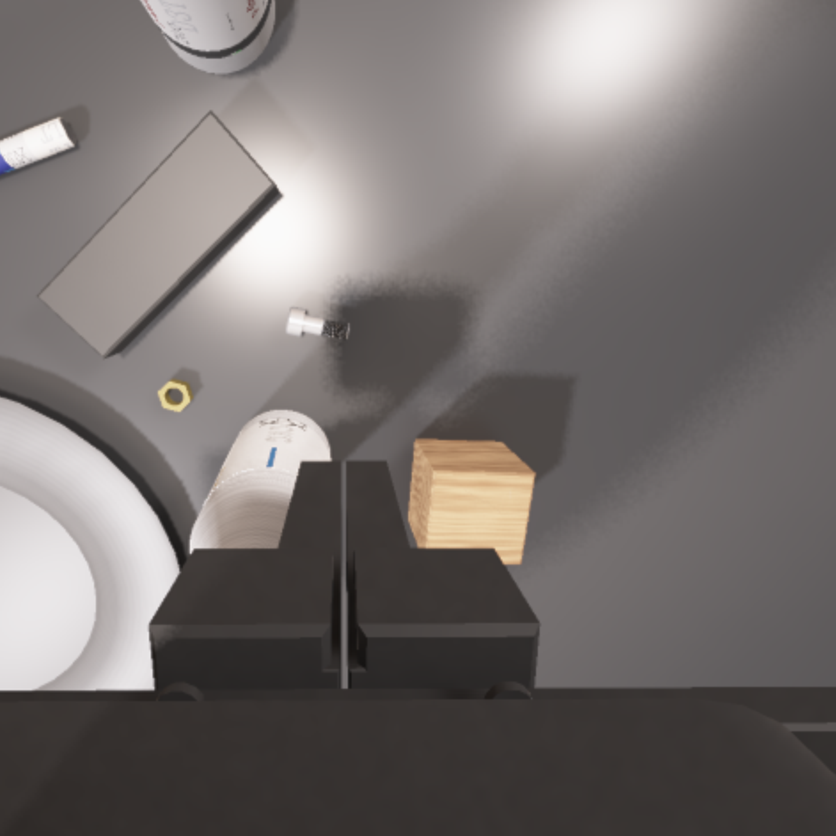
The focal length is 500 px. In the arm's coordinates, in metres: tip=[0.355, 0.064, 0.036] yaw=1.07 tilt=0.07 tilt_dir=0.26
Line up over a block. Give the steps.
Block: at (471, 496)
Where the gripper would land: (332, 402)
Error right in the image ~ 0.056 m
Error up in the image ~ -0.031 m
Image right, in the arm's axes = (cos(yaw), sin(yaw)) = (cos(1.07), sin(1.07)) = (0.480, 0.877)
Image up, in the arm's axes = (-sin(yaw), cos(yaw)) = (-0.877, 0.480)
Move = error right * image right + error up * image up = 0.056 * (0.480, 0.877) + (-0.031) * (-0.877, 0.480) = (0.054, 0.034) m
Target = tip + move = (0.355, 0.064) + (0.054, 0.034) = (0.409, 0.098) m
Distance to move = sqrt(0.054**2 + 0.034**2) = 0.064 m
Lined up before the move (within 0.02 m)? 0.064 >= 0.02, so no
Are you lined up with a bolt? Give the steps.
Bolt: at (315, 325)
Where the gripper would land: (332, 402)
Error right in the image ~ -0.008 m
Error up in the image ~ 0.037 m
Image right, in the arm's axes = (cos(yaw), sin(yaw)) = (cos(1.07), sin(1.07)) = (0.480, 0.877)
Image up, in the arm's axes = (-sin(yaw), cos(yaw)) = (-0.877, 0.480)
Move = error right * image right + error up * image up = -0.008 * (0.480, 0.877) + 0.037 * (-0.877, 0.480) = (-0.036, 0.011) m
Target = tip + move = (0.355, 0.064) + (-0.036, 0.011) = (0.319, 0.075) m
Distance to move = sqrt((-0.036)**2 + 0.011**2) = 0.038 m
Lined up (within 0.02 m)? 0.038 >= 0.02, so no
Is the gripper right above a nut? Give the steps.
Nut: at (174, 403)
Where the gripper would land: (332, 402)
Error right in the image ~ -0.073 m
Error up in the image ~ 0.001 m
Image right, in the arm's axes = (cos(yaw), sin(yaw)) = (cos(1.07), sin(1.07)) = (0.480, 0.877)
Image up, in the arm's axes = (-sin(yaw), cos(yaw)) = (-0.877, 0.480)
Move = error right * image right + error up * image up = -0.073 * (0.480, 0.877) + 0.001 * (-0.877, 0.480) = (-0.036, -0.064) m
Target = tip + move = (0.355, 0.064) + (-0.036, -0.064) = (0.319, 0.000) m
Distance to move = sqrt((-0.036)**2 + (-0.064)**2) = 0.073 m
Lined up (within 0.02 m)? 0.073 >= 0.02, so no
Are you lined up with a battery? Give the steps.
Battery: at (16, 151)
Where the gripper would land: (332, 402)
Error right in the image ~ -0.124 m
Error up in the image ~ 0.105 m
Image right, in the arm's axes = (cos(yaw), sin(yaw)) = (cos(1.07), sin(1.07)) = (0.480, 0.877)
Image up, in the arm's axes = (-sin(yaw), cos(yaw)) = (-0.877, 0.480)
Move = error right * image right + error up * image up = -0.124 * (0.480, 0.877) + 0.105 * (-0.877, 0.480) = (-0.152, -0.058) m
Target = tip + move = (0.355, 0.064) + (-0.152, -0.058) = (0.203, 0.006) m
Distance to move = sqrt((-0.152)**2 + (-0.058)**2) = 0.163 m
Lined up (within 0.02 m)? 0.163 >= 0.02, so no
